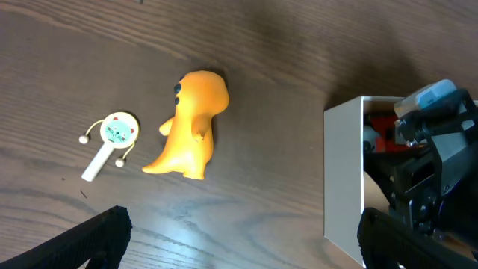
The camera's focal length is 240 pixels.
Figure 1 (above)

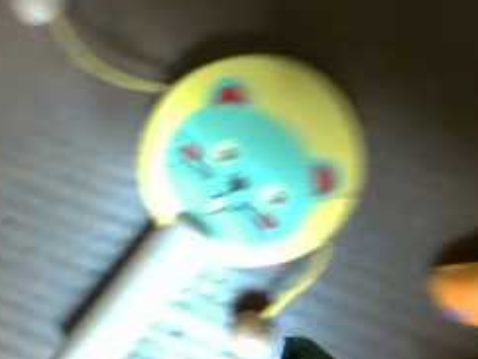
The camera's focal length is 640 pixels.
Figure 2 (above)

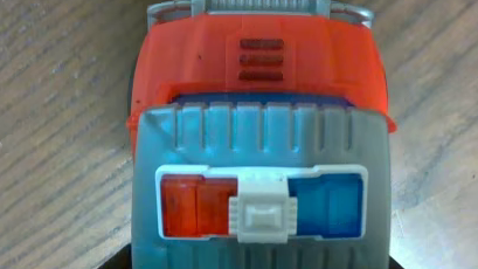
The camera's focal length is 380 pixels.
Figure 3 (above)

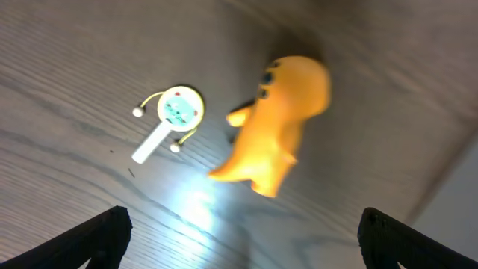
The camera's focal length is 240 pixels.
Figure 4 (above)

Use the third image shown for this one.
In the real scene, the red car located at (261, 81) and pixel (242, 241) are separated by 0.030 meters, point to point.
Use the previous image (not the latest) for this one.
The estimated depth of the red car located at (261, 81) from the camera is 0.074 meters.
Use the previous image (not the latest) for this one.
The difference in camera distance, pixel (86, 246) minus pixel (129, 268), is 0.056 meters.
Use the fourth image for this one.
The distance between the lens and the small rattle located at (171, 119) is 0.273 meters.
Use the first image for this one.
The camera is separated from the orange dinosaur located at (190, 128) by 0.286 meters.
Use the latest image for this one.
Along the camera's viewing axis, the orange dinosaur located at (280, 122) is 0.219 meters out.
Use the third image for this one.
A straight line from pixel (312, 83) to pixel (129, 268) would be 0.054 meters long.
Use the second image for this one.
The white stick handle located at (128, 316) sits 0.163 meters from the camera.
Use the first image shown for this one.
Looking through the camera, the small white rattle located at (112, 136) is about 0.329 meters away.
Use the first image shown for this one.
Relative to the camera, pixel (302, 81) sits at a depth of 0.370 meters.
